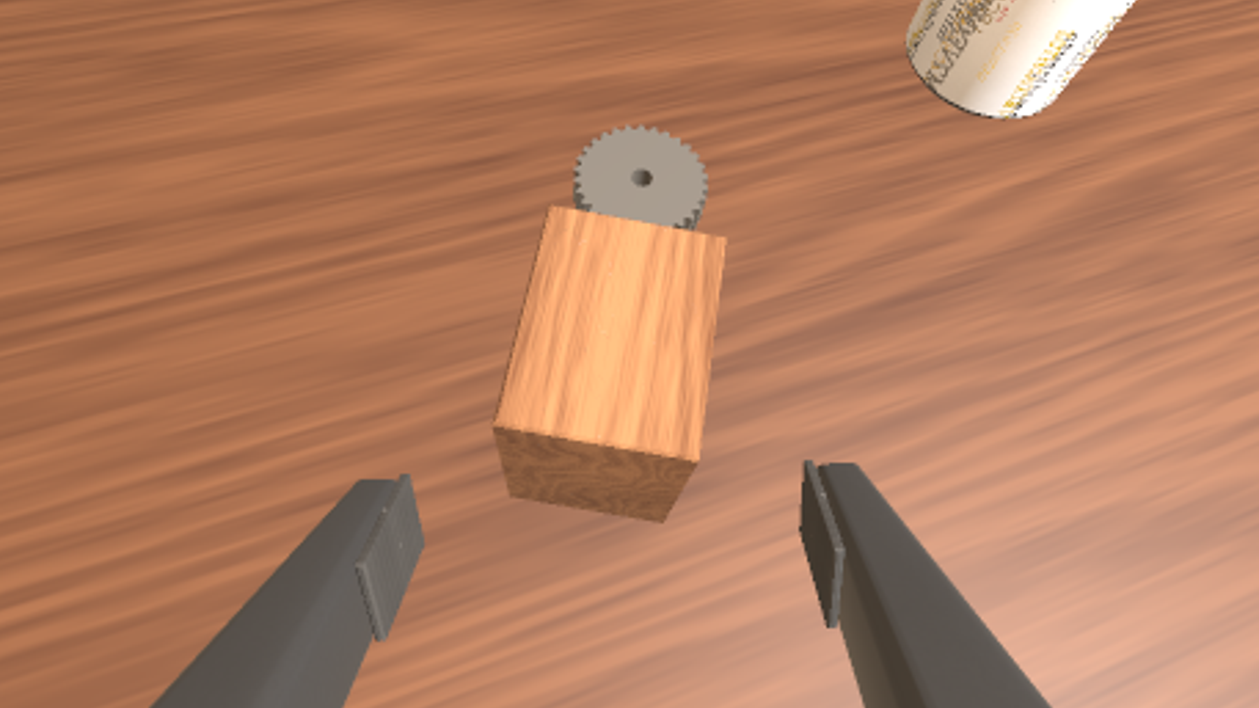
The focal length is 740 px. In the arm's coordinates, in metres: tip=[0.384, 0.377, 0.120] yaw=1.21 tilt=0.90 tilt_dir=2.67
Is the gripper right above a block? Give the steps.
Block: at (610, 365)
Where the gripper would land if it went straight down: (590, 576)
Error right in the image ≈ 0.002 m
Error up in the image ≈ 0.037 m
Image right, in the arm's axes = (cos(yaw), sin(yaw)) = (cos(1.21), sin(1.21)) = (0.353, 0.936)
Image up, in the arm's axes = (-sin(yaw), cos(yaw)) = (-0.936, 0.353)
Move = error right * image right + error up * image up = 0.002 * (0.353, 0.936) + 0.037 * (-0.936, 0.353) = (-0.034, 0.015) m
Goal = tip + move = (0.384, 0.377) + (-0.034, 0.015) = (0.350, 0.392) m
Length of the move = sqrt((-0.034)^2 + 0.015^2) = 0.037 m
Lined up (within 0.02 m)? 0.037 >= 0.02, so no
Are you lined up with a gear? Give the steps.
Gear: at (646, 169)
Where the gripper would land if it went straight down: (590, 576)
Error right in the image ≈ 0.018 m
Error up in the image ≈ 0.134 m
Image right, in the arm's axes = (cos(yaw), sin(yaw)) = (cos(1.21), sin(1.21)) = (0.353, 0.936)
Image up, in the arm's axes = (-sin(yaw), cos(yaw)) = (-0.936, 0.353)
Move = error right * image right + error up * image up = 0.018 * (0.353, 0.936) + 0.134 * (-0.936, 0.353) = (-0.119, 0.064) m
Goal = tip + move = (0.384, 0.377) + (-0.119, 0.064) = (0.265, 0.441) m
Length of the move = sqrt((-0.119)^2 + 0.064^2) = 0.135 m
Lined up (within 0.02 m)? 0.135 >= 0.02, so no
